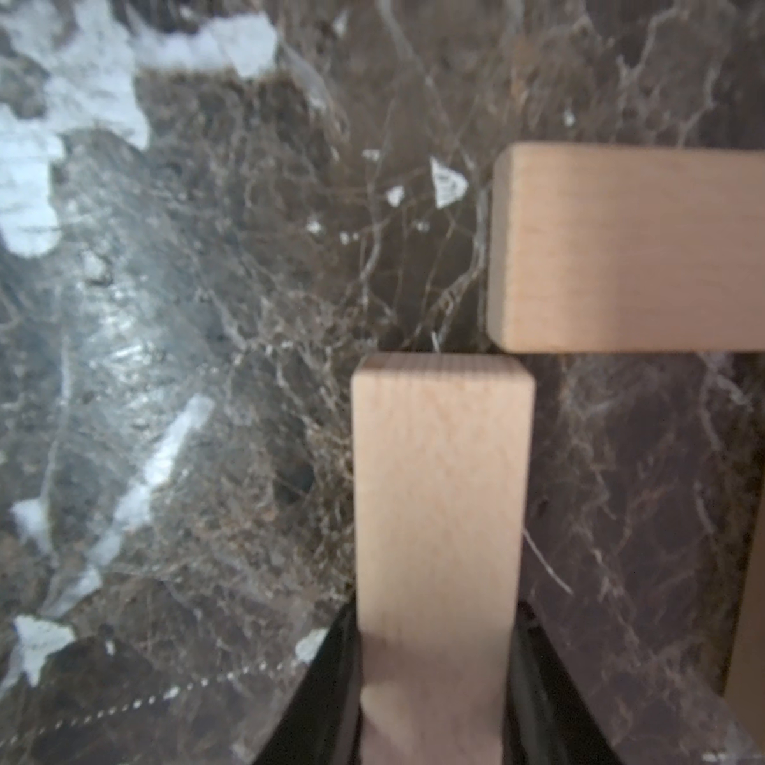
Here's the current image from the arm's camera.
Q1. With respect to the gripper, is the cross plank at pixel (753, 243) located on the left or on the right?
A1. right

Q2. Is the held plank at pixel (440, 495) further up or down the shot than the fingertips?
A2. up

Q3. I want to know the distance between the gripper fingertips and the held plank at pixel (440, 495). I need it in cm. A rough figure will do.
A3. 4 centimeters

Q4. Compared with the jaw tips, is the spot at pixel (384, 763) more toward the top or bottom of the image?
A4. bottom

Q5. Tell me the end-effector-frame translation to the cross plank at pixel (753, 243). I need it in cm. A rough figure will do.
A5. 5 centimeters to the right; 8 centimeters up; 1 centimeter forward

